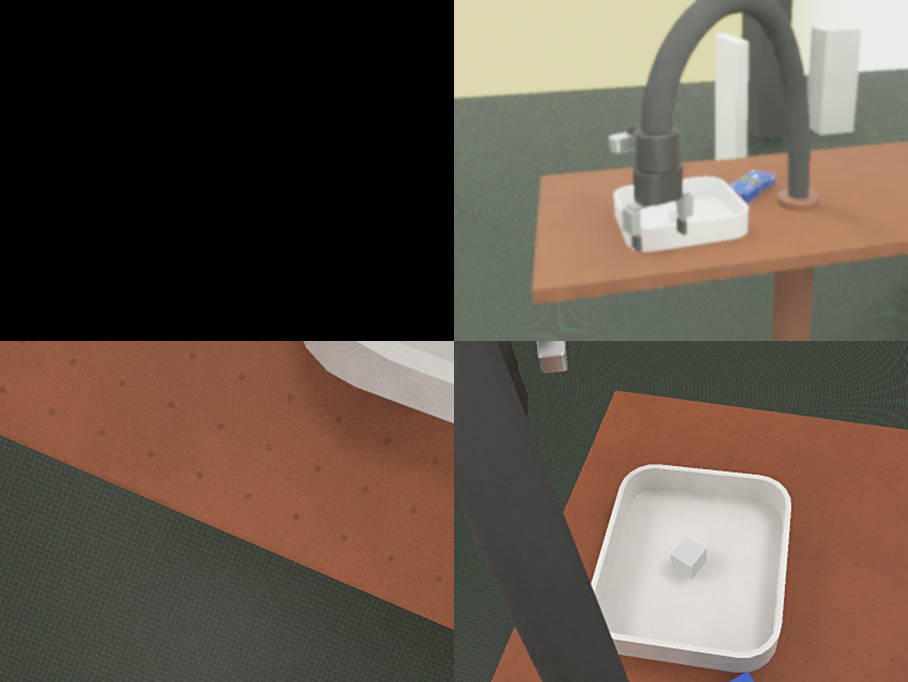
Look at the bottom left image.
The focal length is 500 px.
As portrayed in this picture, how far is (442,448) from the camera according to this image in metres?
0.22

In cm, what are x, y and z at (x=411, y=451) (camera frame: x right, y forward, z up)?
(8.0, 22.0, 2.6)

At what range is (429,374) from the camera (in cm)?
17.1

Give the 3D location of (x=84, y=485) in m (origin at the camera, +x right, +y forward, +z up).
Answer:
(-0.236, 0.836, 0.043)

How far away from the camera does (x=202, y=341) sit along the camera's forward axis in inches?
8.51

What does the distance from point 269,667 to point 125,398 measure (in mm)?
722

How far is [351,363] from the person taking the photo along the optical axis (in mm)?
193

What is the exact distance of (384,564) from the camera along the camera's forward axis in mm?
222

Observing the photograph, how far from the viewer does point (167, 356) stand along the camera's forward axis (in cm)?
21.6

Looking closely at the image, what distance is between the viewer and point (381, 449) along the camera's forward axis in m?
0.22

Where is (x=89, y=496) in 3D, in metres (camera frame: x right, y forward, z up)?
(-0.229, 0.838, 0.024)

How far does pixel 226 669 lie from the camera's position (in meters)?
0.86

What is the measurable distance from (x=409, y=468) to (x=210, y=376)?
0.10 m

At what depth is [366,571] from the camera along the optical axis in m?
0.22
